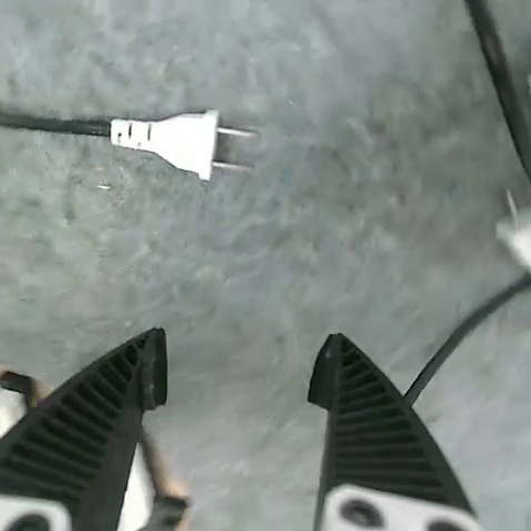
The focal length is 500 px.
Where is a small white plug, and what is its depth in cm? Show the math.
Location: (185, 138)
Opposite edges: (180, 115), (185, 169)
Span in the image = √((185 − 180)² + (169 − 115)²) = 54 px
True span ≈ 2.0 cm
Depth = focal length × true span ÷ span in the image = 500 × 2.0 ÷ 54 = 18.5 cm
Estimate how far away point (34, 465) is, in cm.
8.2
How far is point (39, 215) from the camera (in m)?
0.200
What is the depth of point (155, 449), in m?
0.249
